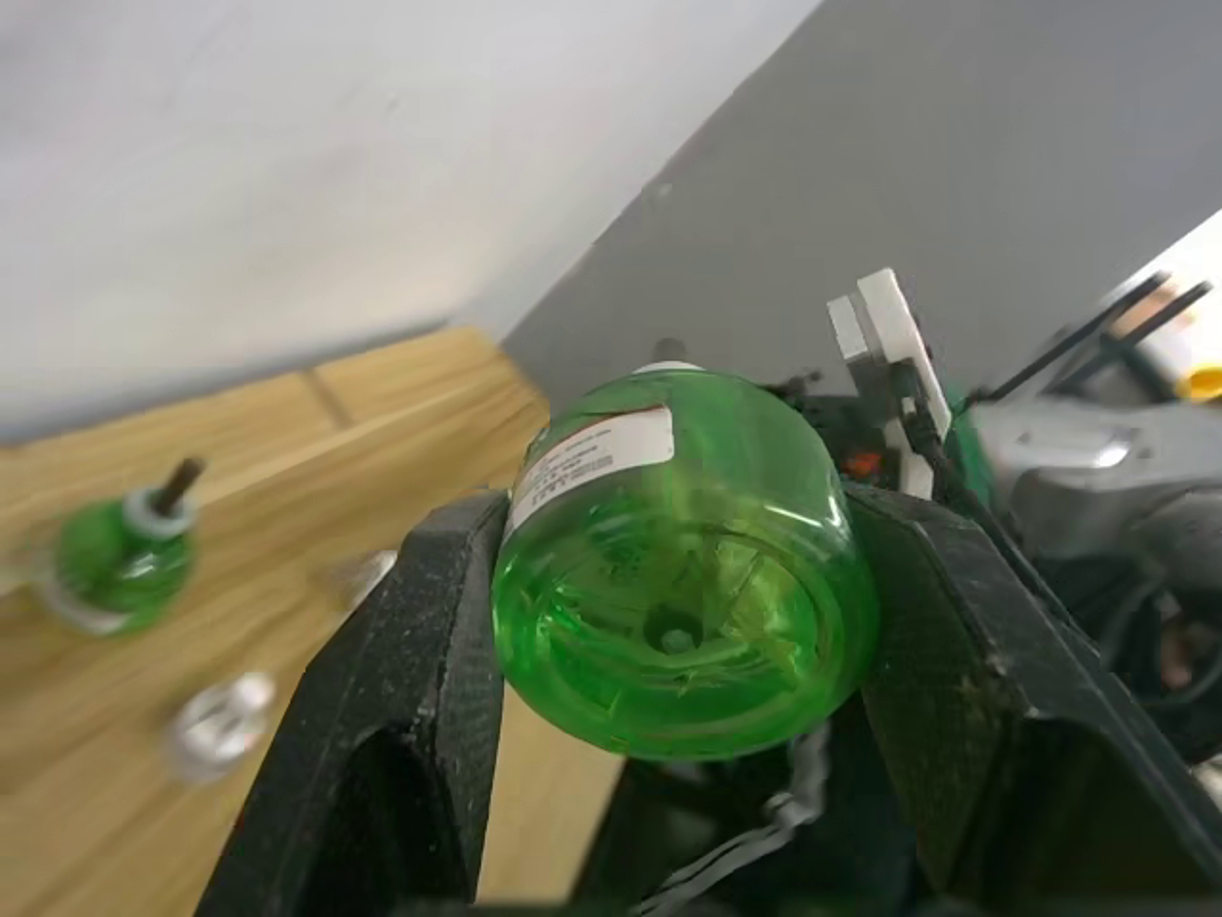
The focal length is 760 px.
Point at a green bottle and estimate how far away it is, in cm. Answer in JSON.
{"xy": [684, 606], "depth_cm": 8.3}
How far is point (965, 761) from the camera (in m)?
0.064
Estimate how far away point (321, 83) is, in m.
0.270
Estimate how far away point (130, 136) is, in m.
0.225
